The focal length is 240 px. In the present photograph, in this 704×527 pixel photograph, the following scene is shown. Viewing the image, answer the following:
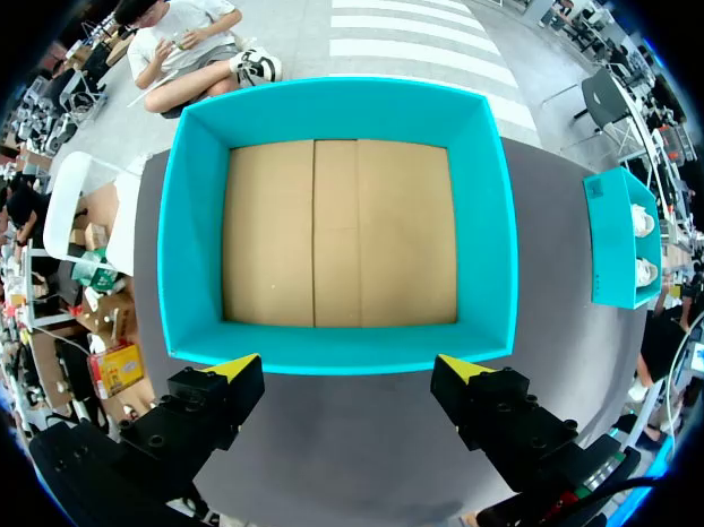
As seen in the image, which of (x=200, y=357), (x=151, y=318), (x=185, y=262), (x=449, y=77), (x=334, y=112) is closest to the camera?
(x=200, y=357)

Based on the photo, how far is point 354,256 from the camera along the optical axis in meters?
0.334

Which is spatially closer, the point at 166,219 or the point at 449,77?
the point at 166,219

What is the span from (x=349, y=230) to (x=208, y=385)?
29.0 cm

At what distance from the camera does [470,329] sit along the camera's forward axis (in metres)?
0.285

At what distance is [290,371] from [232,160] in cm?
33.0

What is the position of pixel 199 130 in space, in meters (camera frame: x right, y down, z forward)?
(-0.203, -0.180, 0.236)

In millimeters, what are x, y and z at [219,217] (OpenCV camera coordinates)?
(-202, -70, 320)

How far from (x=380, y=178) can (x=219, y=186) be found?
24.5 cm

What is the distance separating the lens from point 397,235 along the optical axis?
336 millimetres

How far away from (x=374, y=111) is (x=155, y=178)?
422mm

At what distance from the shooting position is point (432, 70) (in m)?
1.096

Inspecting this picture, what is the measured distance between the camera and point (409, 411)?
0.336 metres

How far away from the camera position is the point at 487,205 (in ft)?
0.807

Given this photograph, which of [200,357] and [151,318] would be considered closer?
[200,357]

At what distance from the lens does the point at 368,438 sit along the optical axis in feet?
1.095

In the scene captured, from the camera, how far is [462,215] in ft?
1.033

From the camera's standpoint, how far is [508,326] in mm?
202

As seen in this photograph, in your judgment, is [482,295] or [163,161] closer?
[482,295]

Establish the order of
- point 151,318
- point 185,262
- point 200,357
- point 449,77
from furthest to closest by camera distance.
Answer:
point 449,77, point 151,318, point 185,262, point 200,357

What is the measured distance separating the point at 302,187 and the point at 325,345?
221 millimetres

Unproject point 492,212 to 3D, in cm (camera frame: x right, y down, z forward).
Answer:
(16.0, -5.9, 23.4)

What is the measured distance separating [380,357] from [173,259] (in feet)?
0.815
